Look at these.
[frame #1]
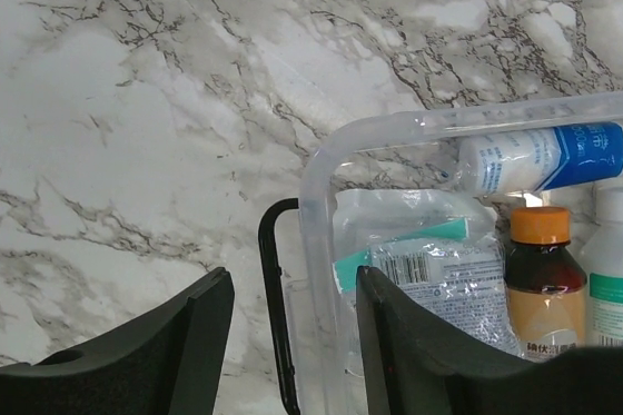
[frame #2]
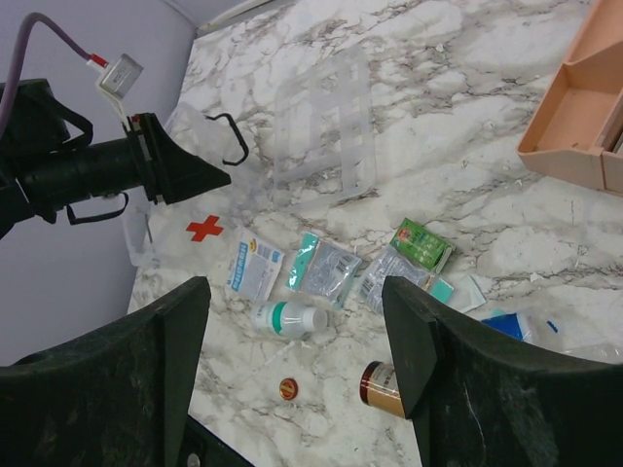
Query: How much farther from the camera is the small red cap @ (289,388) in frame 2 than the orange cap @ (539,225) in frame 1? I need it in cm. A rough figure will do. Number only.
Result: 26
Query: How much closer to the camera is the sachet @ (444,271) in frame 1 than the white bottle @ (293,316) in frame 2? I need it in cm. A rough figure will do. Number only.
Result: 23
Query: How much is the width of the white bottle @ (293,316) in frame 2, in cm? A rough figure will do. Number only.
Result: 4
